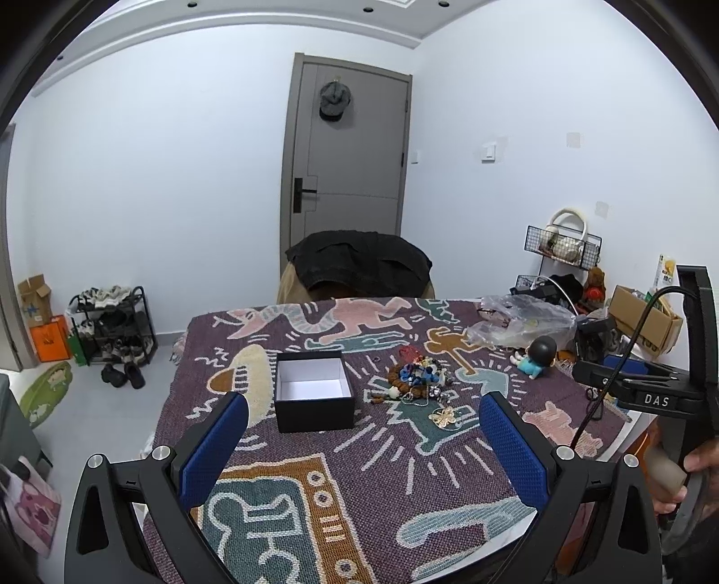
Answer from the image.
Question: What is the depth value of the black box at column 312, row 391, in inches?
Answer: 16.8 in.

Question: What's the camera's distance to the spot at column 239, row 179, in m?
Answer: 1.486 m.

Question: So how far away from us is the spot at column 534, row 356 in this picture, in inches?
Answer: 18.4 in.

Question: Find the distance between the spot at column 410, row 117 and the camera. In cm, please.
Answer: 166.4 cm.

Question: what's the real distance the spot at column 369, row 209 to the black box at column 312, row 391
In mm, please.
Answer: 1703 mm.

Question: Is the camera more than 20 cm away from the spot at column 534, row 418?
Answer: Yes.

